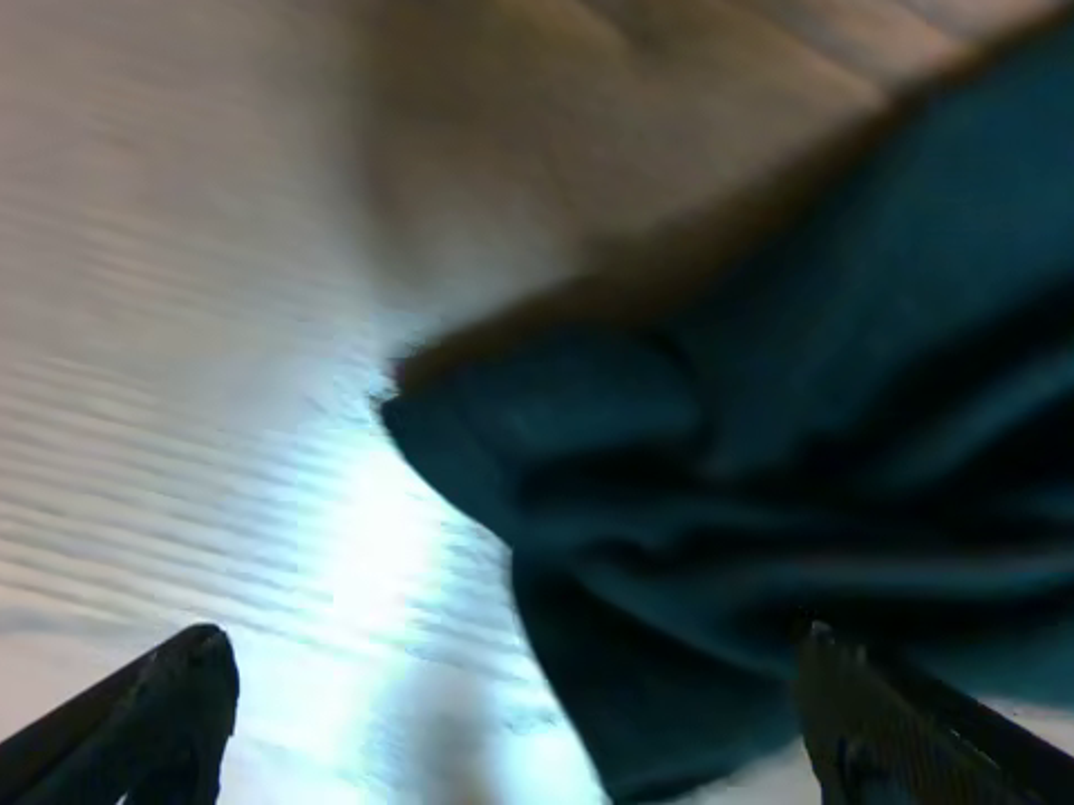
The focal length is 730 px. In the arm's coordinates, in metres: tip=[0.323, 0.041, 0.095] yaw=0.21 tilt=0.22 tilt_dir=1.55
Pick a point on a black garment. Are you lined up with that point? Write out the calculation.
Black garment: at (898, 450)
Where the gripper would land: (494, 435)
Error right in the picture ≈ 0.114 m
Error up in the picture ≈ -0.005 m
Picture right, in the arm's axes = (cos(yaw), sin(yaw)) = (cos(0.21), sin(0.21)) = (0.978, 0.208)
Picture up, in the arm's axes = (-sin(yaw), cos(yaw)) = (-0.208, 0.978)
Move = error right × picture right + error up × picture up = 0.114 × (0.978, 0.208) + (-0.005) × (-0.208, 0.978) = (0.113, 0.019) m
New position = tip + move = (0.323, 0.041) + (0.113, 0.019) = (0.436, 0.060) m
Length of the move = √(0.113² + 0.019²) = 0.115 m
Lined up (within 0.02 m)? 0.115 ≥ 0.02, so no
